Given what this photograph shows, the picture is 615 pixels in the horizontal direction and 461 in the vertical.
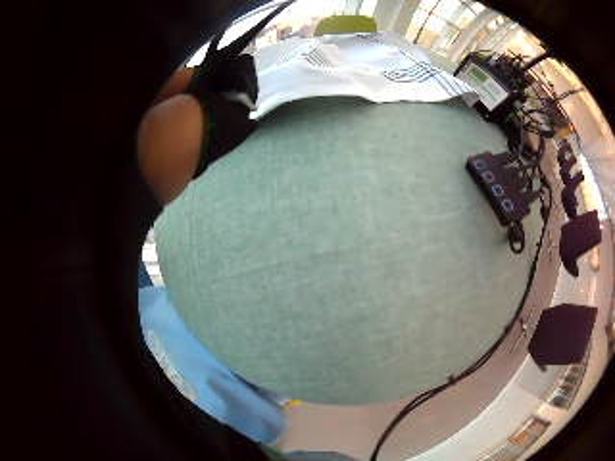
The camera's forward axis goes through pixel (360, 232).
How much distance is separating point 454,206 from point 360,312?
138mm

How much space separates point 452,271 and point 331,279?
11.6 centimetres

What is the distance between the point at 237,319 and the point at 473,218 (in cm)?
27.2

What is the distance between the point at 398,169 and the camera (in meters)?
0.14

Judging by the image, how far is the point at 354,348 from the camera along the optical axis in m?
0.12

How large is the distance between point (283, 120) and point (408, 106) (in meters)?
0.16

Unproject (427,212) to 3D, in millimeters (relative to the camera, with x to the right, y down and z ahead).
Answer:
(64, -19, 140)

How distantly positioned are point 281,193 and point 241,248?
6.7 cm

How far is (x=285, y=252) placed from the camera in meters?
0.12

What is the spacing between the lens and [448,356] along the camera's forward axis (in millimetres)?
122

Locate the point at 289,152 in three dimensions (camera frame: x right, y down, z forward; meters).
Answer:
(-0.072, -0.081, 0.137)

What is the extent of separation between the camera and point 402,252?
0.13 metres

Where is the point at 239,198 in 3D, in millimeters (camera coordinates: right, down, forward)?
(-123, -34, 127)

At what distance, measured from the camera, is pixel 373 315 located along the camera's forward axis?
125 millimetres

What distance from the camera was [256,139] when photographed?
0.14 meters

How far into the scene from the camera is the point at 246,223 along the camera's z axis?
0.410ft

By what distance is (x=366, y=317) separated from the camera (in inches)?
4.91

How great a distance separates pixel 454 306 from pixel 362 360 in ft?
0.35
